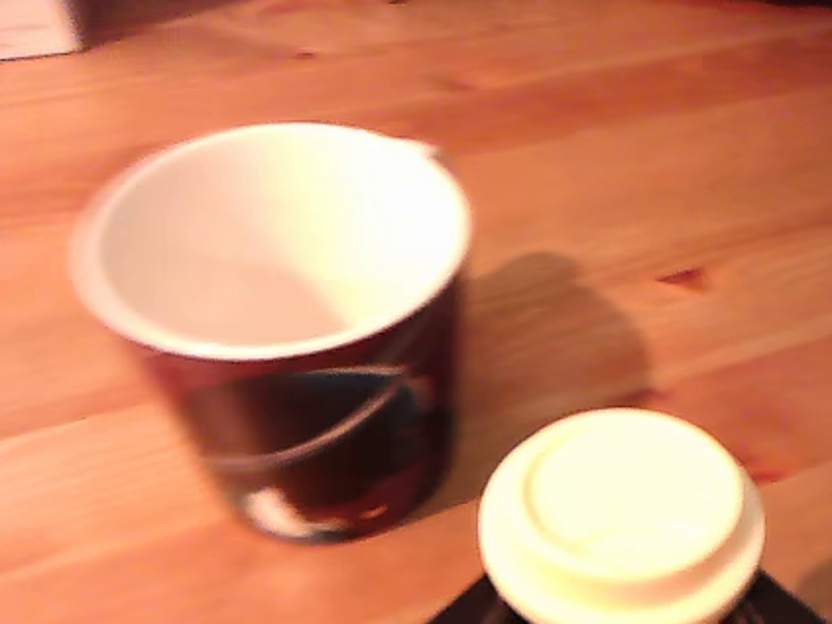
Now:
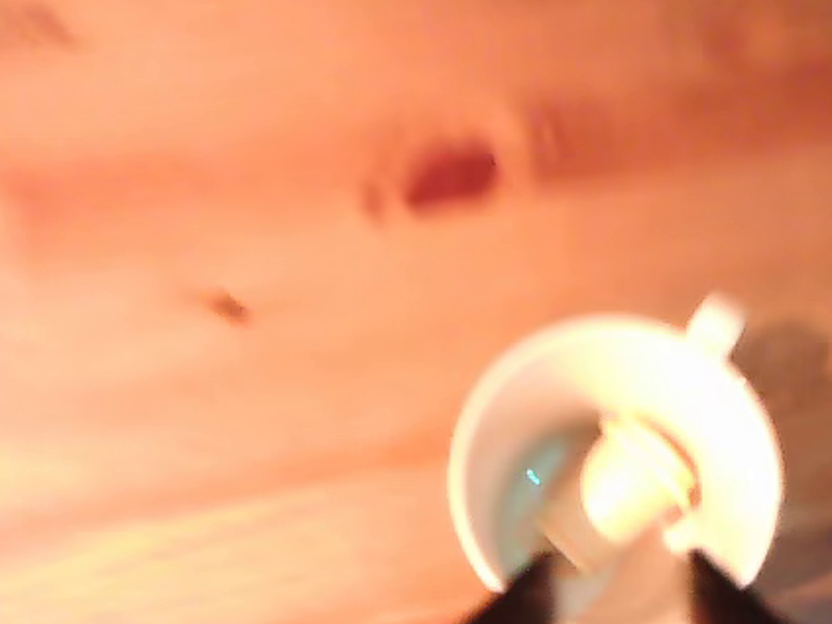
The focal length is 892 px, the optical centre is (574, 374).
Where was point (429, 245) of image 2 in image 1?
hidden
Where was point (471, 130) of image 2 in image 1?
hidden
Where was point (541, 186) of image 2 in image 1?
hidden
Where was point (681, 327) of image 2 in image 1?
hidden
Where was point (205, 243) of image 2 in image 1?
out of view
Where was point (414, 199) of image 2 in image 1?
hidden
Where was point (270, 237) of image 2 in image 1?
out of view
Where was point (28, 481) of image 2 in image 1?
out of view
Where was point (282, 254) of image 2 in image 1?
out of view
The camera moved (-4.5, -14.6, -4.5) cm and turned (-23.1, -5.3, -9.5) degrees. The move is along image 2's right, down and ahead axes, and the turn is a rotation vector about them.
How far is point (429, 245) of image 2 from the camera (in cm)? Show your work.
In image 1: hidden, so can't triangulate
Depth by eye ≈ 32.3 cm
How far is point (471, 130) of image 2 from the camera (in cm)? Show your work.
In image 1: hidden, so can't triangulate
Depth by eye ≈ 34.0 cm
